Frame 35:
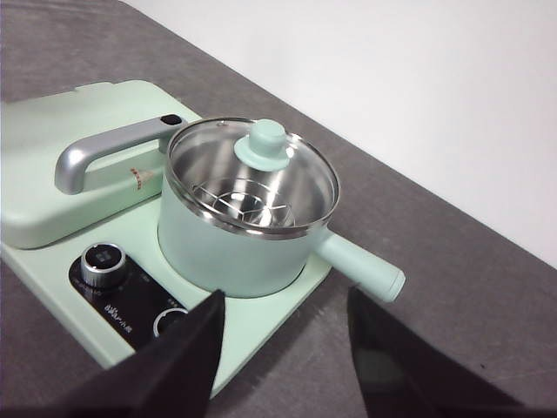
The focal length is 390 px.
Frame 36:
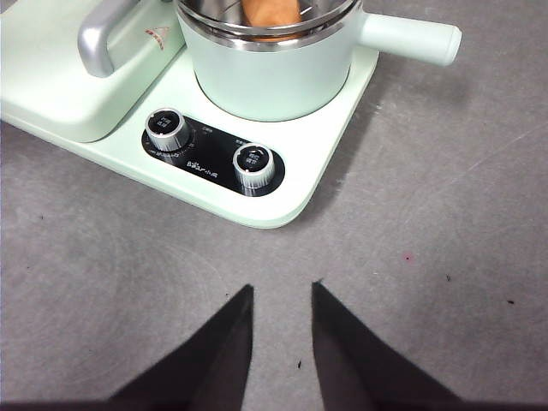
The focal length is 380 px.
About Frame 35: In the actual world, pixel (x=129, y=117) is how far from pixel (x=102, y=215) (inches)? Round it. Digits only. 5
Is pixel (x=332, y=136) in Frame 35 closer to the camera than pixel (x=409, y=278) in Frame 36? no
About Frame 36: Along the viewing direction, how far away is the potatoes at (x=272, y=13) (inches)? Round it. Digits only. 12
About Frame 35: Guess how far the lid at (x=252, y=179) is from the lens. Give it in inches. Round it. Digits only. 16
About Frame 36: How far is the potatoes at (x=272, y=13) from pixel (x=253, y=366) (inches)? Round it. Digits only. 11
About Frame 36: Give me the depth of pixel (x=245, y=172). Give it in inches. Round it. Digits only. 12
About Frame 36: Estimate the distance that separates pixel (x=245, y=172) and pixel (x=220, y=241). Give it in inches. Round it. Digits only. 3
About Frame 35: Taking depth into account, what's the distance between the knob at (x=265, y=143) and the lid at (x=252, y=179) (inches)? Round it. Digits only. 3
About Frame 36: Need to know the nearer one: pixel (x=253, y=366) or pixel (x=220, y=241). pixel (x=253, y=366)
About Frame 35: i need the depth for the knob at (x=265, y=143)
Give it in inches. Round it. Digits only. 13
